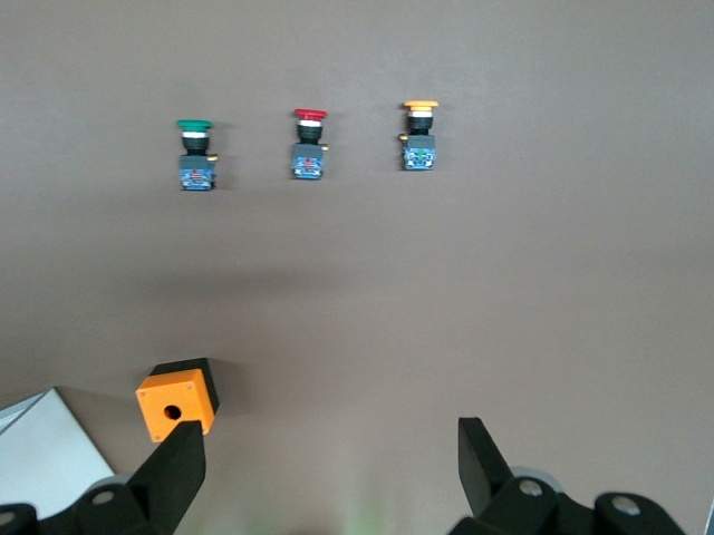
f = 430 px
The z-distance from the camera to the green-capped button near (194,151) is 489 millimetres.
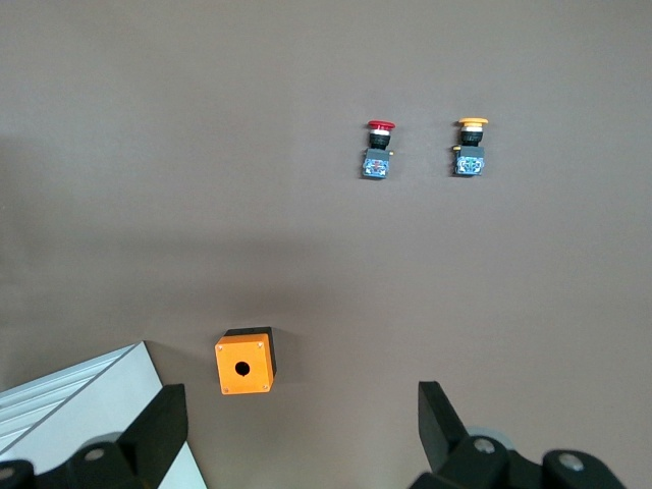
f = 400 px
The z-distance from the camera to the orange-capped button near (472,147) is 544 millimetres.
